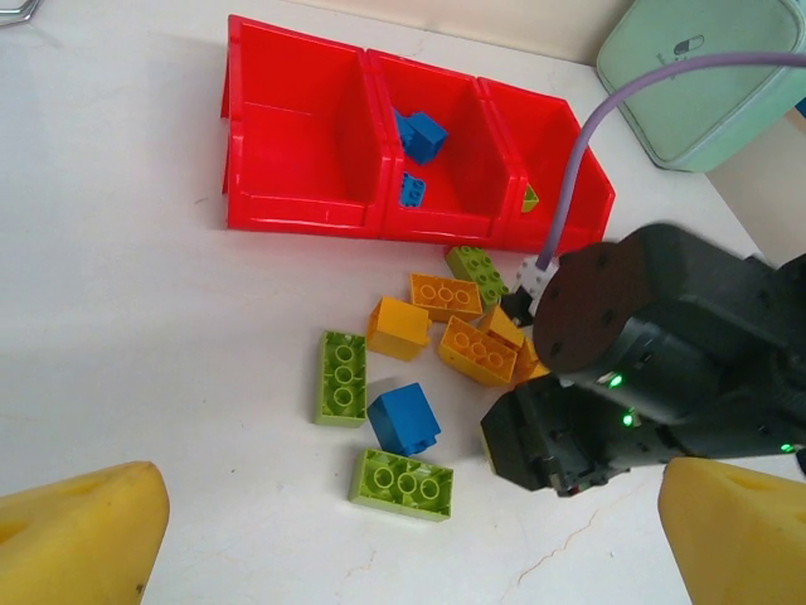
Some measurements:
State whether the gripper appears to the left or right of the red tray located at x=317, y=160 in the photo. right
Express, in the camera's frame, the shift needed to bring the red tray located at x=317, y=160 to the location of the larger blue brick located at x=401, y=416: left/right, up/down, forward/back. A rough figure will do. right 3 in, down 8 in, back 5 in
